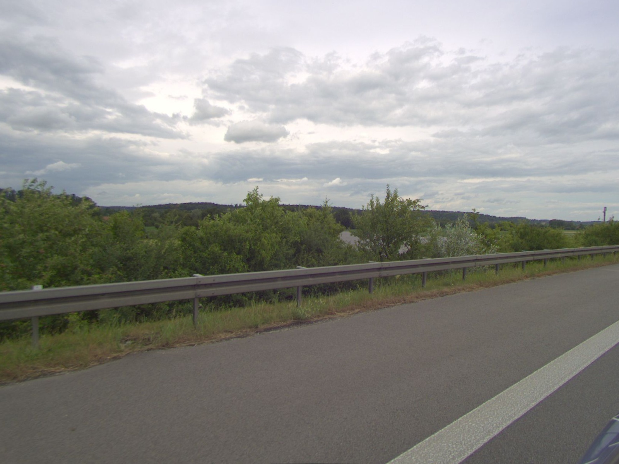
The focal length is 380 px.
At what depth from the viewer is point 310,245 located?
12.0 metres

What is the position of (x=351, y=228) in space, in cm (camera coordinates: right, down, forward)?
(170, -13, 1562)

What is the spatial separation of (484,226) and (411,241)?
10.3 metres

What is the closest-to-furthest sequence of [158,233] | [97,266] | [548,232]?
[97,266], [158,233], [548,232]

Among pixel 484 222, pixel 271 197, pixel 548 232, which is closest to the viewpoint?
pixel 271 197

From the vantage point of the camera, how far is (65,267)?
24.5ft

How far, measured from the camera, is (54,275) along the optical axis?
286 inches

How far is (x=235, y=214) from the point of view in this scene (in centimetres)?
1142

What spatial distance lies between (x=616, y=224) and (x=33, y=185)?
129ft

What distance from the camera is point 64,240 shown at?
24.0 feet

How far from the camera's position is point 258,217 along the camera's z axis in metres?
10.8

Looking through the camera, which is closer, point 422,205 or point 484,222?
point 422,205

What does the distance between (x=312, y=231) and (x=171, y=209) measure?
13.2ft

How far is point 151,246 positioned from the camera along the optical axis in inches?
327

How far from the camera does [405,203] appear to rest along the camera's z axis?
15193 mm

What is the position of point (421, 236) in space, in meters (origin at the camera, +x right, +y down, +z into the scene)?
(4.33, 0.18, 14.75)

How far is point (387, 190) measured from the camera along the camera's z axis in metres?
14.8

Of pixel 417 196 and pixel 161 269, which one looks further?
pixel 417 196

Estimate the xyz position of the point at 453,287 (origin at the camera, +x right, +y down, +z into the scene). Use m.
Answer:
(3.40, 1.26, 9.00)

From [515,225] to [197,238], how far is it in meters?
19.8

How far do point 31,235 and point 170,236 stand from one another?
2.65 m

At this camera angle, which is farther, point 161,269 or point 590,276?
point 590,276

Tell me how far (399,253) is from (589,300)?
8.05 metres
